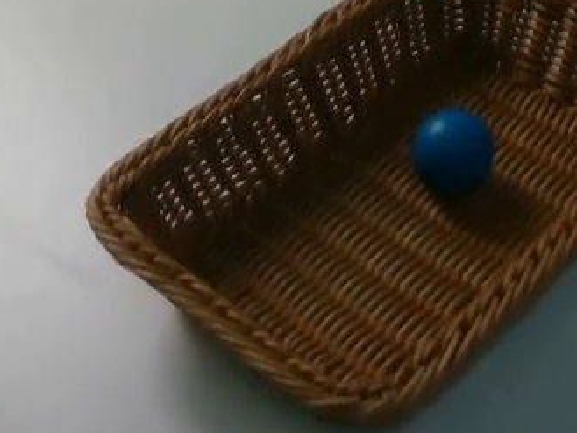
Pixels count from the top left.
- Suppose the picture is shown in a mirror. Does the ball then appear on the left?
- yes
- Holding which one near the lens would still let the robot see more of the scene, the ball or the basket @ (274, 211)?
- the ball
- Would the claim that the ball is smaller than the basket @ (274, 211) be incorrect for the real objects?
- no
